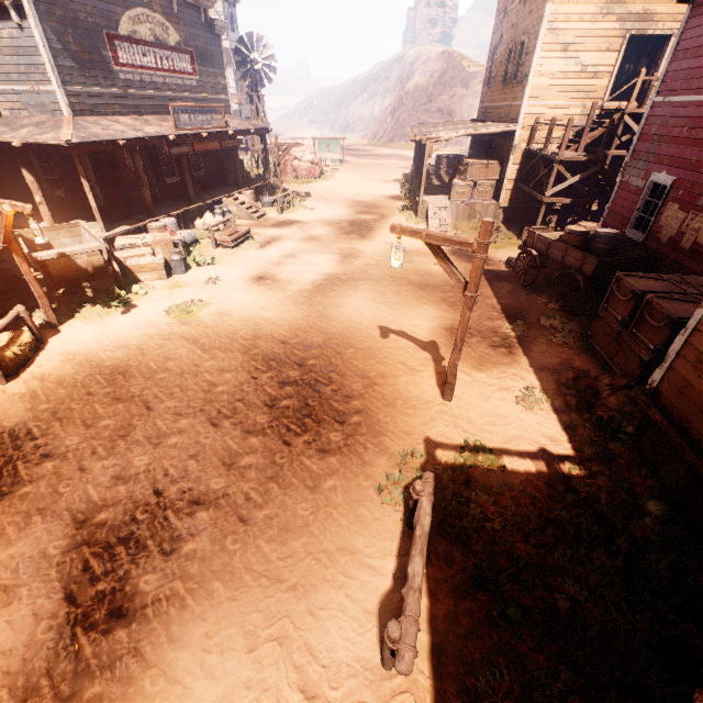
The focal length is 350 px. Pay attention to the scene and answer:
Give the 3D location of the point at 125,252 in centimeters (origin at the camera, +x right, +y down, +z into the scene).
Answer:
(-740, -326, 1152)

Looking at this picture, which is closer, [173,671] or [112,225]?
[173,671]

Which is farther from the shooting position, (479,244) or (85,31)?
(85,31)

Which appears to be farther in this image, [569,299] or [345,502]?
[569,299]

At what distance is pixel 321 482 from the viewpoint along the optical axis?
532cm

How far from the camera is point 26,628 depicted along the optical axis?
3.78 meters

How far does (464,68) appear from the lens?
174 ft

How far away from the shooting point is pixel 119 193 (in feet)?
44.1

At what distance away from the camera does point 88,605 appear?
156 inches

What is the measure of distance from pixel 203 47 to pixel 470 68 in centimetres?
5169

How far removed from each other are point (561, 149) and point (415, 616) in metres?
15.0

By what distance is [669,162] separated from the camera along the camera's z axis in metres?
9.27

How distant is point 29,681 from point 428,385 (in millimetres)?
6600

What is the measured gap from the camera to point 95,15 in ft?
39.7

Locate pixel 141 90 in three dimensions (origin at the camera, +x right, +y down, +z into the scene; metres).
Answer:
(-8.51, -10.55, 14.22)

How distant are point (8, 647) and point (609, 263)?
12.7 metres

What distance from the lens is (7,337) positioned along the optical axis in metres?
7.50

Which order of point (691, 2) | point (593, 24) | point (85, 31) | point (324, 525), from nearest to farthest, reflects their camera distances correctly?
point (324, 525), point (691, 2), point (85, 31), point (593, 24)

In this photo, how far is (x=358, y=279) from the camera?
11695mm

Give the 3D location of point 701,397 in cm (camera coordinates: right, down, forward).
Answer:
(463, 60, 465)

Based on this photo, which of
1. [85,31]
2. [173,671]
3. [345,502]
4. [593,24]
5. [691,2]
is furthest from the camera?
[593,24]

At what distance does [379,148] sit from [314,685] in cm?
5722

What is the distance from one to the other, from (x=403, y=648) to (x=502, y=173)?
19.3m
